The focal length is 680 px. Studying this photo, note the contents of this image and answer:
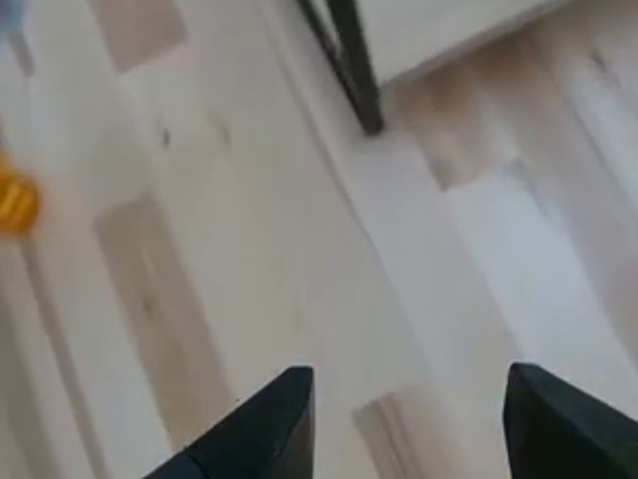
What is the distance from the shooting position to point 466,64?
14.20 inches

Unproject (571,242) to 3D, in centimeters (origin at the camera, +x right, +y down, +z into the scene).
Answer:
(12.4, 0.2, 32.8)

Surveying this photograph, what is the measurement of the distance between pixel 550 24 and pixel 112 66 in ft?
0.801

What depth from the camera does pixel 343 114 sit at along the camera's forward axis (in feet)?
1.202

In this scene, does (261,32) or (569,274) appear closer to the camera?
(569,274)

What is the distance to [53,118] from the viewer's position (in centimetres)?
39.9

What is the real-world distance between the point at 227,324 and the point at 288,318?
32 millimetres

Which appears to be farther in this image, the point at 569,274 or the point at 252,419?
the point at 569,274

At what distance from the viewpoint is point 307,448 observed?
0.302 feet

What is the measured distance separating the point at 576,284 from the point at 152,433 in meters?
0.224

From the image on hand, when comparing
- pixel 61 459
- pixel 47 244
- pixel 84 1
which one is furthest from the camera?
pixel 84 1

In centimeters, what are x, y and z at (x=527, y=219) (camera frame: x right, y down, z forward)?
(10.4, -1.0, 33.5)

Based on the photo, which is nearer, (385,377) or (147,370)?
(385,377)

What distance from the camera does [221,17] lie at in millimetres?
395

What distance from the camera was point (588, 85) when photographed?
1.134 feet

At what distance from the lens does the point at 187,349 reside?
0.351 meters

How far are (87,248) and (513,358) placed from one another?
23.1cm

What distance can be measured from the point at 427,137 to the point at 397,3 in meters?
0.068

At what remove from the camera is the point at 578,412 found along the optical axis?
3.28 inches

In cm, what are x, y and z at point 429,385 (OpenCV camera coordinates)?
(5.4, 7.1, 32.4)

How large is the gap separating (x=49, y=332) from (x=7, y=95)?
14.5cm

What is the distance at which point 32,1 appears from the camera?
0.421m

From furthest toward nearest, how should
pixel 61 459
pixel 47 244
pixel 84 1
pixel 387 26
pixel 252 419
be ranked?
pixel 84 1 → pixel 47 244 → pixel 61 459 → pixel 387 26 → pixel 252 419
